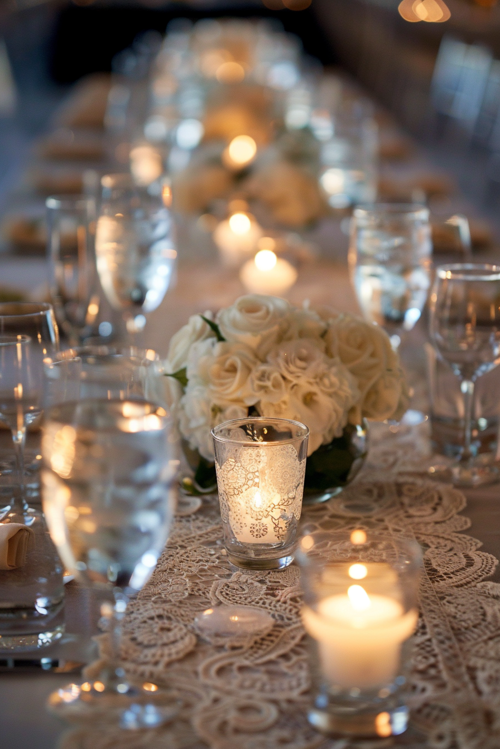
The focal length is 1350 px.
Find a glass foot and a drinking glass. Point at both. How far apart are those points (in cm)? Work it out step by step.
Glass foot: at (115, 705), depth ~ 67.8 cm
Drinking glass: at (109, 531), depth ~ 65.1 cm
Offset in the image plane ~ 9.1 cm
Depth offset = 67.8 - 65.1 = 2.7 cm
Total distance = sqrt(offset in the image plane**2 + depth offset**2) = sqrt(9.1**2 + 2.7**2) = 9.5 cm
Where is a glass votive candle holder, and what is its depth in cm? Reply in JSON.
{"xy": [359, 629], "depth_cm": 65.3}
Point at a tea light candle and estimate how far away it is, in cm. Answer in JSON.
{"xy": [359, 637], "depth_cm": 65.3}
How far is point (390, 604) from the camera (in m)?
0.686
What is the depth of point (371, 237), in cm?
124.3
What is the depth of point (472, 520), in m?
0.936
